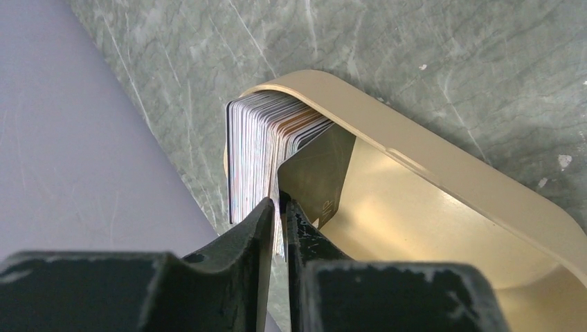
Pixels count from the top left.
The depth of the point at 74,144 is 29 cm.
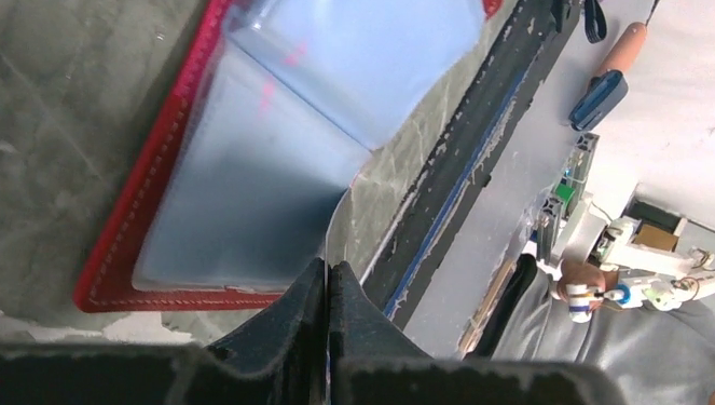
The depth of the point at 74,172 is 10 cm.
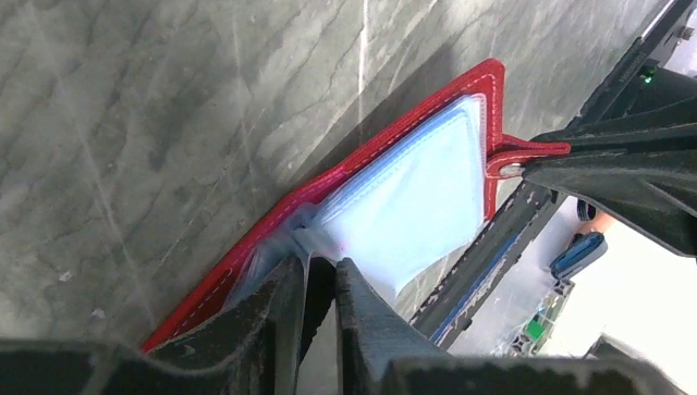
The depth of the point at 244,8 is 10 cm.
